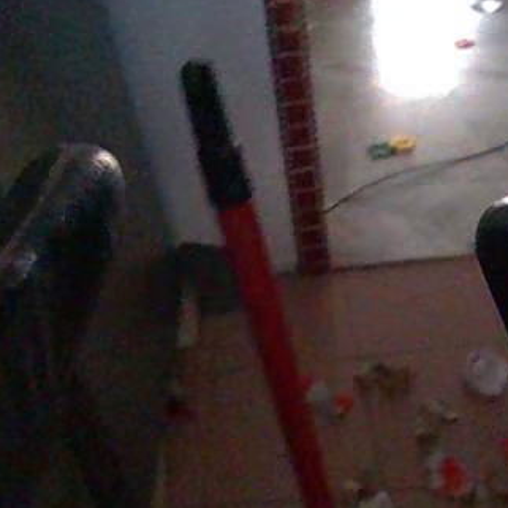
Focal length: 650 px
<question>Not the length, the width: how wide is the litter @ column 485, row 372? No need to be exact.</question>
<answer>7 cm</answer>
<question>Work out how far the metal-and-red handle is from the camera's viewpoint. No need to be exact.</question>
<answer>30 cm</answer>
